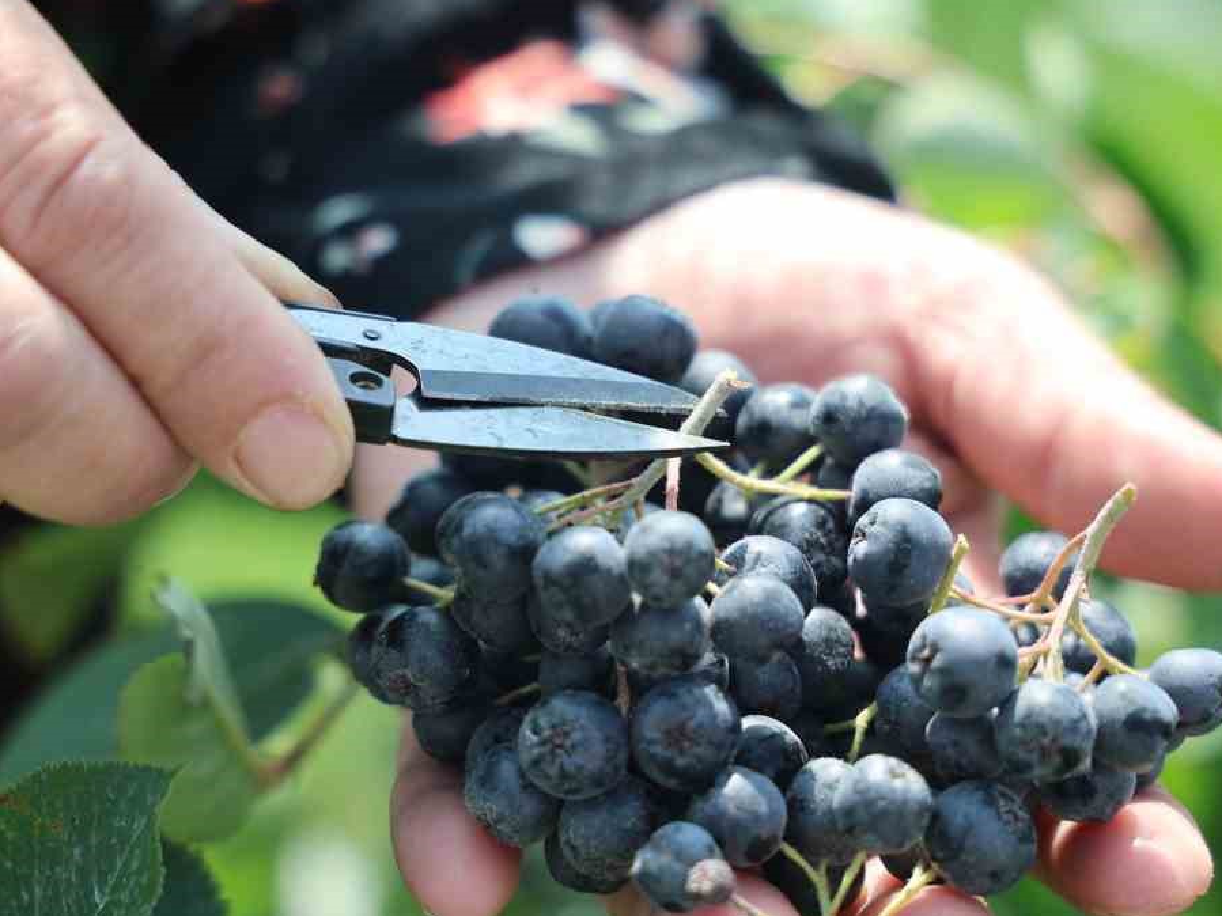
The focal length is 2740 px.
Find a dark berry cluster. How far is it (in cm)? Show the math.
Location: (753, 648)
Opposite edges: (322, 557), (1210, 727)
Size in pixels = sqrt((1210 - 322)^2 + (727 - 557)^2) = 904 px
Physical size ≈ 10.0 cm
Depth = focal length * physical size / size in pixels = 2740 * 10.0 / 904 = 30.3 cm
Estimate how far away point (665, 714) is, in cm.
29.3
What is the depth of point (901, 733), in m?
0.305
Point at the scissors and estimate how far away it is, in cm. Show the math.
Location: (490, 392)
Opposite edges: (294, 318), (725, 445)
Size in pixels = sqrt((725 - 294)^2 + (445 - 318)^2) = 449 px
Physical size ≈ 5.0 cm
Depth = focal length * physical size / size in pixels = 2740 * 5.0 / 449 = 30.5 cm
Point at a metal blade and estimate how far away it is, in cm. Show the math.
Location: (492, 364)
Opposite edges: (297, 315), (692, 408)
Size in pixels = sqrt((692 - 297)^2 + (408 - 315)^2) = 406 px
Physical size ≈ 4.6 cm
Depth = focal length * physical size / size in pixels = 2740 * 4.6 / 406 = 31.0 cm
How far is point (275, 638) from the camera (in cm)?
37.6
